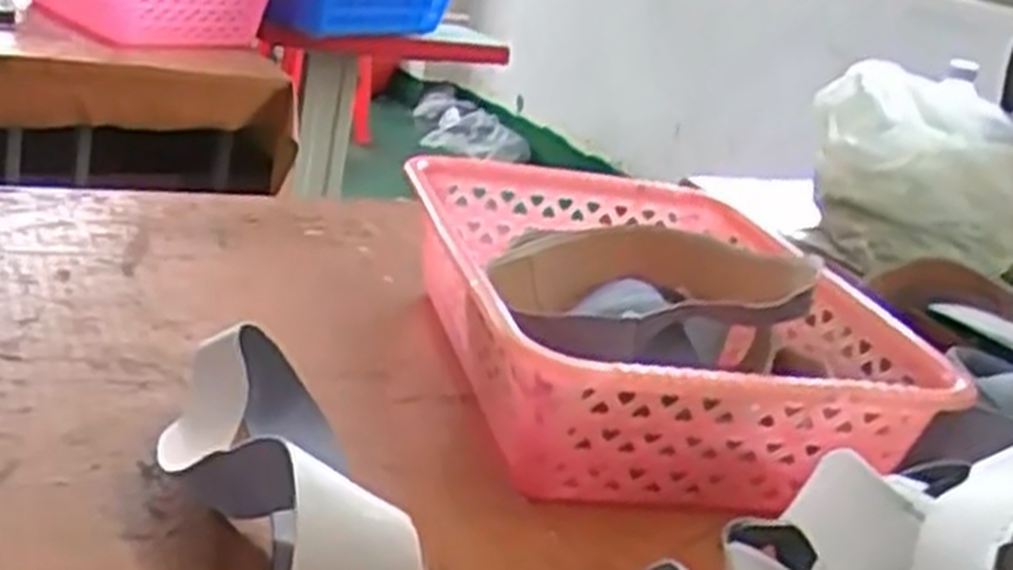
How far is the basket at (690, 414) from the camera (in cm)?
88.5
